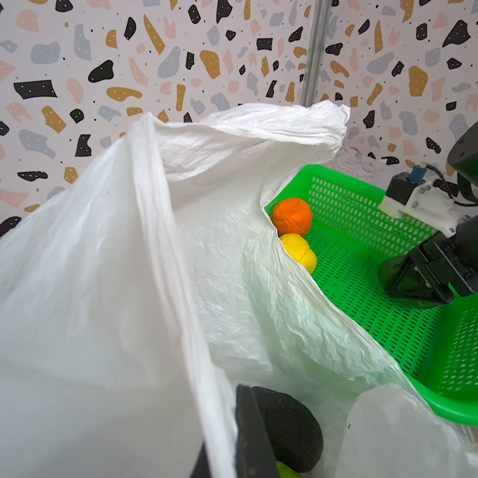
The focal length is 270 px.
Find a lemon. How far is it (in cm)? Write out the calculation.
Pixel: (295, 244)
Edges: (284, 234), (316, 266)
Apparent size = √((316 − 284)² + (266 − 234)²) = 45 px
Physical size ≈ 6.2 cm
Distance from the camera = focal length × physical size / apparent size = 270 × 6.2 / 45 = 37.2 cm
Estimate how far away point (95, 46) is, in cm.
44.1
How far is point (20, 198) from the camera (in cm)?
48.2
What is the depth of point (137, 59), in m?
0.490
